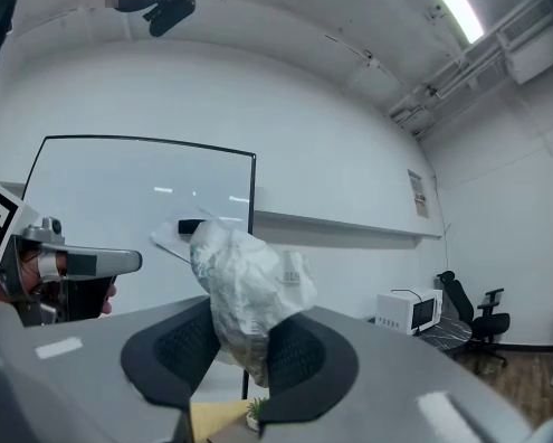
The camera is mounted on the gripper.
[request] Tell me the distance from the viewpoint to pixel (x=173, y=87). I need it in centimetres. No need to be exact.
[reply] About 89 centimetres.
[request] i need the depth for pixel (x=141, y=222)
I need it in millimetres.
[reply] About 534 millimetres.
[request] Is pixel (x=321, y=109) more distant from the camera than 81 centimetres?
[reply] Yes.
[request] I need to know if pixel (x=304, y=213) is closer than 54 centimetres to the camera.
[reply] No.
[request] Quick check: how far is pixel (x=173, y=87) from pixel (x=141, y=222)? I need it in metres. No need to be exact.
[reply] About 1.07 metres.
